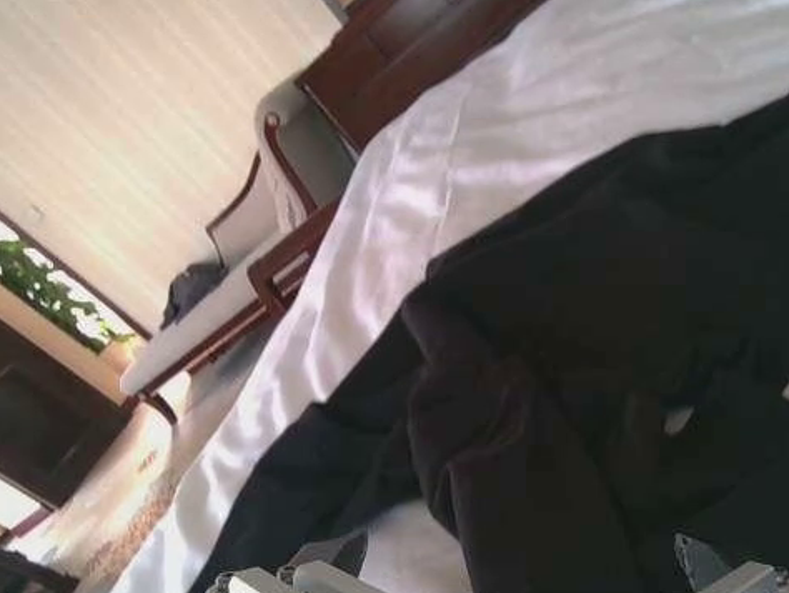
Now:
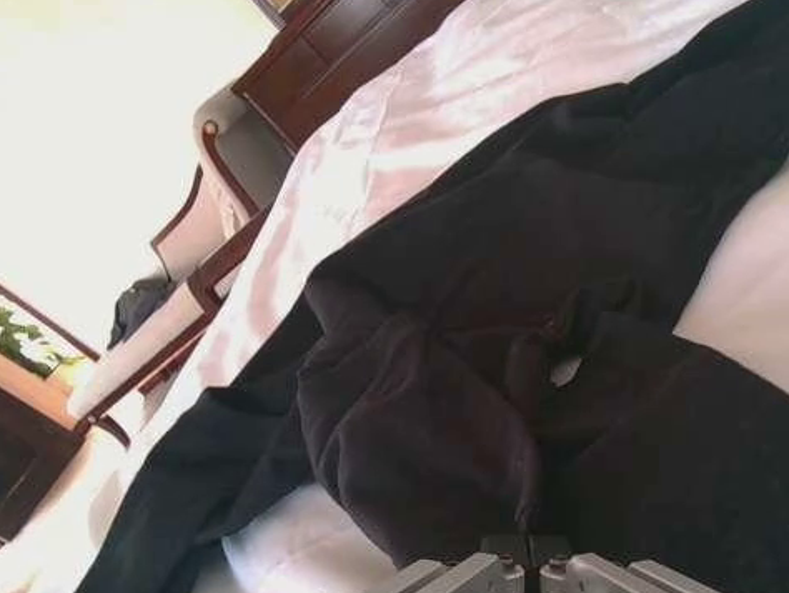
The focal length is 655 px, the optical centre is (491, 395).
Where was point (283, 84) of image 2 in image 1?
[345, 78]
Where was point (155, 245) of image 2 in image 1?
[210, 230]
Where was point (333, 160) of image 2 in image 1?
[404, 166]
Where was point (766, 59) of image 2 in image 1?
out of view
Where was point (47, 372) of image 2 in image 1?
[100, 347]
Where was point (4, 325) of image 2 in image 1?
[62, 300]
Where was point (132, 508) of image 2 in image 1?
[243, 514]
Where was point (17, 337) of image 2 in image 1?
[74, 312]
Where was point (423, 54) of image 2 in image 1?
[495, 62]
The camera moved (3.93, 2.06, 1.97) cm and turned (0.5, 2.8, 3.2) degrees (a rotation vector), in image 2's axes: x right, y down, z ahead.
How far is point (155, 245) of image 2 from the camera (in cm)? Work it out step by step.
Same point in image 1: (210, 230)
Lens distortion: small
With the camera's turn undone = (210, 230) rotated by (-0.5, -2.8, -3.2) degrees = (163, 250)
Parallax in x = 163 - 155 = 8 px, too small to triangulate
Depth by eye ≈ 360.7 cm
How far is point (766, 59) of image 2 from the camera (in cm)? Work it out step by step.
Same point in image 1: out of view, so can't triangulate
Depth by eye ≈ 34.7 cm
